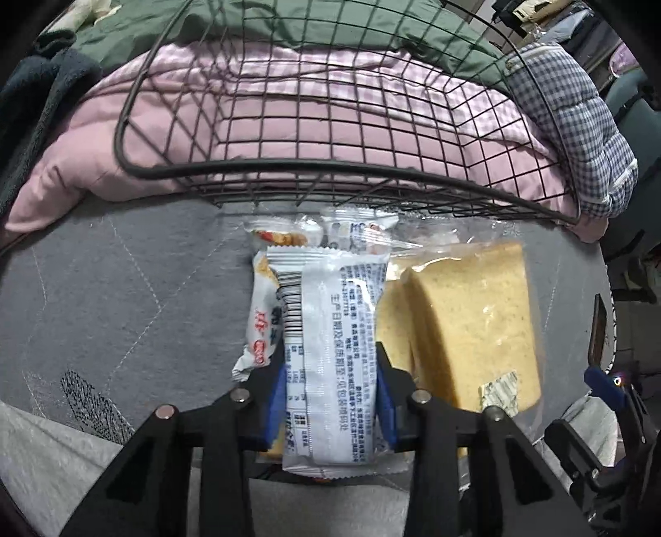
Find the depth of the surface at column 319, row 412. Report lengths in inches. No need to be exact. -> 3 inches or so.
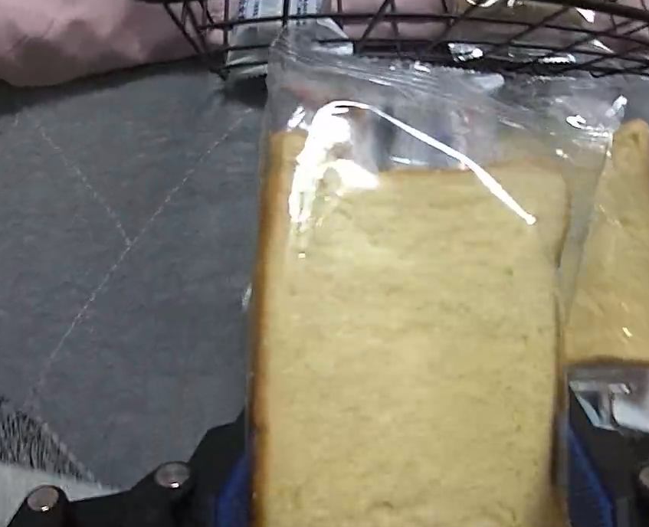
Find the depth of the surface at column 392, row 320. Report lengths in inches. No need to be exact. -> 4 inches or so.
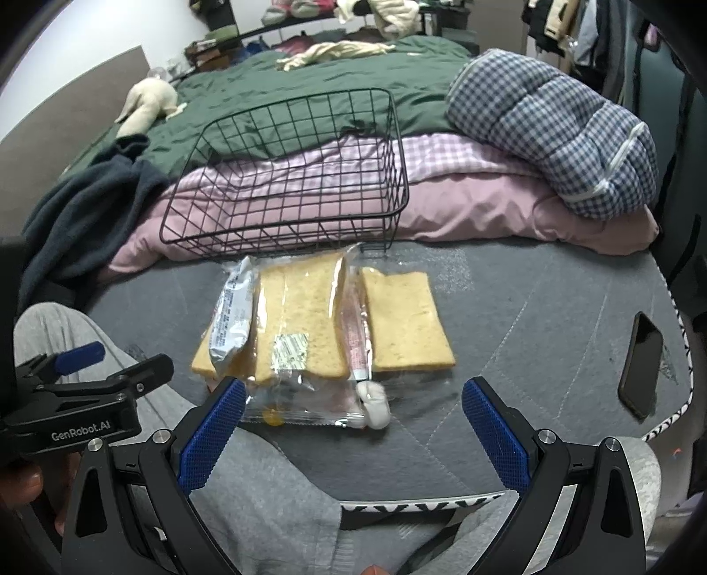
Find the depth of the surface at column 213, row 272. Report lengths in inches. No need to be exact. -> 13 inches or so.
